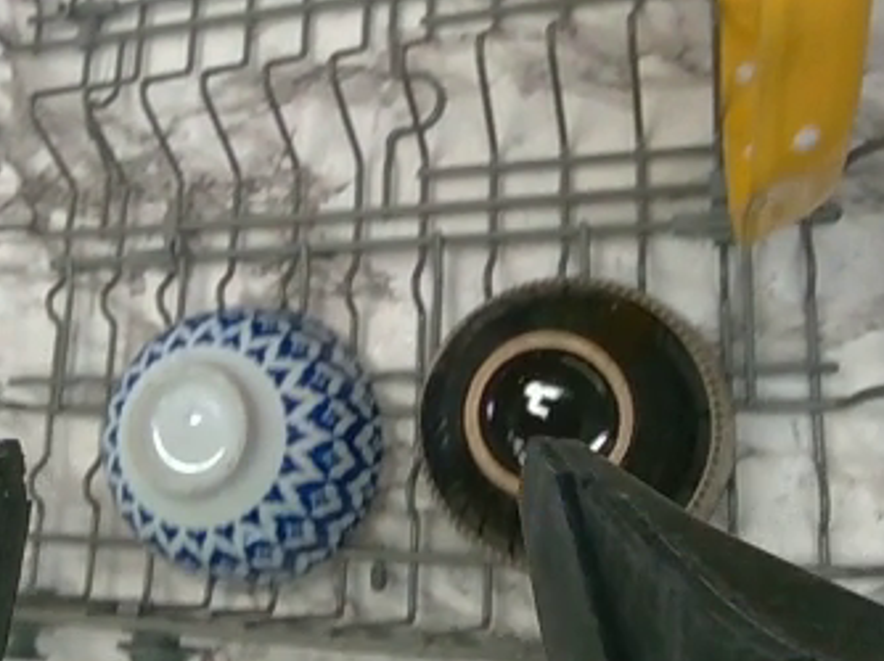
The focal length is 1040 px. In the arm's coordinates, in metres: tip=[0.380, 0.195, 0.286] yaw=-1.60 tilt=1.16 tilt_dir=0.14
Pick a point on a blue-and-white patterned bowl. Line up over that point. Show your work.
Blue-and-white patterned bowl: at (244, 424)
Spot straight below the gripper: (569, 546)
Offset right in the image: about -0.101 m
Offset up in the image: about 0.042 m
Image right, in the arm's axes = (cos(yaw), sin(yaw)) = (cos(-1.60), sin(-1.60)) = (-0.029, -1.000)
Image up, in the arm's axes = (-sin(yaw), cos(yaw)) = (1.000, -0.029)
Move = offset right * image right + offset up * image up = -0.101 * (-0.029, -1.000) + 0.042 * (1.000, -0.029) = (0.045, 0.100) m
New position = tip + move = (0.380, 0.195) + (0.045, 0.100) = (0.425, 0.295) m
Length of the move = sqrt(0.045^2 + 0.100^2) = 0.110 m
Lined up before the move (within 0.02 m)? 0.110 >= 0.02, so no
